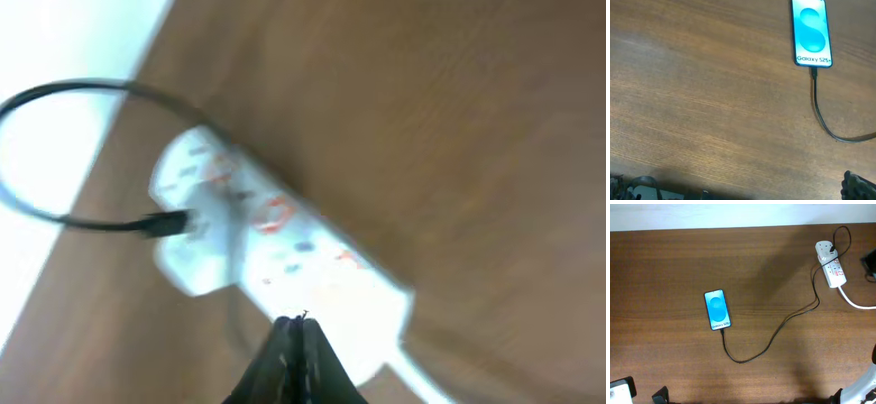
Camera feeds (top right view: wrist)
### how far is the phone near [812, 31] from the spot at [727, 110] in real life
In the real scene, the spot at [727, 110] and the phone near [812, 31] are separated by 24.0 cm, point to point.

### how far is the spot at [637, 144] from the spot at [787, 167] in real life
In the real scene, the spot at [787, 167] and the spot at [637, 144] are separated by 24.5 cm, point to point.

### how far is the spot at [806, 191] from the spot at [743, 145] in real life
In the real scene, the spot at [743, 145] and the spot at [806, 191] are separated by 13.0 cm, point to point.

